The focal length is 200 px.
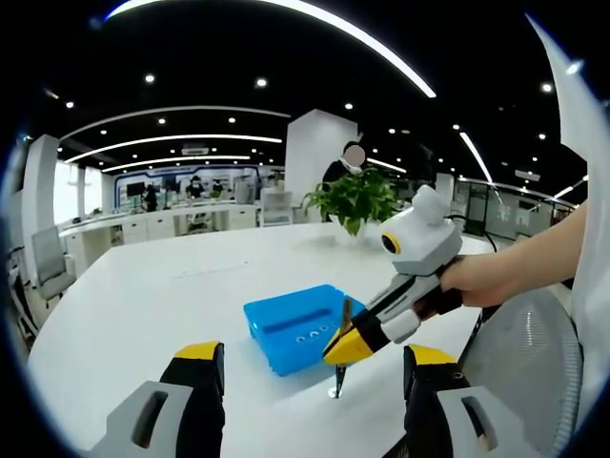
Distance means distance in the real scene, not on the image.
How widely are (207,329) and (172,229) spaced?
2476mm

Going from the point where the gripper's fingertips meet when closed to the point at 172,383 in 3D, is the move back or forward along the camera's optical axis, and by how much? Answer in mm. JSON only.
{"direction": "back", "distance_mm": 64}

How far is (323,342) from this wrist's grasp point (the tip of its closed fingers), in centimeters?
13.6

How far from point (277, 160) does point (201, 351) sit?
17.934 ft

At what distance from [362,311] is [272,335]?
0.159 m

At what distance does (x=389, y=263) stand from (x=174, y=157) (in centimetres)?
572.3

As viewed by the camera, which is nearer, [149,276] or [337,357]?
[337,357]

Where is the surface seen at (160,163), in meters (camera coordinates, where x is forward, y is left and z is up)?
(3.802, 4.131, 2.263)

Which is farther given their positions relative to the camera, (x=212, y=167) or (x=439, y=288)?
(x=212, y=167)

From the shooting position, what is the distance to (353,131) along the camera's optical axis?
3.255 metres

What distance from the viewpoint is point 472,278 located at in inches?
5.69

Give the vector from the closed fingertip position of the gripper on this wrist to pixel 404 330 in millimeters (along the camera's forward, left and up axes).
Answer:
(36, -73, -12)

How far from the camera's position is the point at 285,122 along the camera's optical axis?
3798 mm

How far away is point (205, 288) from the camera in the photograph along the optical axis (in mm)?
425

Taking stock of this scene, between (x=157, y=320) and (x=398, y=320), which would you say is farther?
(x=157, y=320)

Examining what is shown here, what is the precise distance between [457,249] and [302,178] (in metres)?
3.435

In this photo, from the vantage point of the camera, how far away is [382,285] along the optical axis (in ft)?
1.617

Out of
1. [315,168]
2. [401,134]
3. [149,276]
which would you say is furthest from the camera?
[401,134]

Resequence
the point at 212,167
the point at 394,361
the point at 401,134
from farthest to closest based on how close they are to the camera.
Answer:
the point at 212,167 → the point at 401,134 → the point at 394,361

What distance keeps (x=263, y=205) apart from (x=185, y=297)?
8.802 ft

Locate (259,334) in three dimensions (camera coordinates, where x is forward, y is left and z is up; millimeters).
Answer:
(229, 70, -107)

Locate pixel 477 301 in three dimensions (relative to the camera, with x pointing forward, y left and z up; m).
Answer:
(0.157, -0.173, -0.057)

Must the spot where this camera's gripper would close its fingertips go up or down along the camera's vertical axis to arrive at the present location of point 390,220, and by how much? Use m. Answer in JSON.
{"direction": "up", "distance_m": 0.086}

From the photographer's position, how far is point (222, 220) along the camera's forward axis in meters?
2.865

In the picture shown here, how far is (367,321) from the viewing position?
17.8 cm

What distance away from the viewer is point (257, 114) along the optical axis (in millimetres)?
3331

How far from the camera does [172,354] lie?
0.698ft
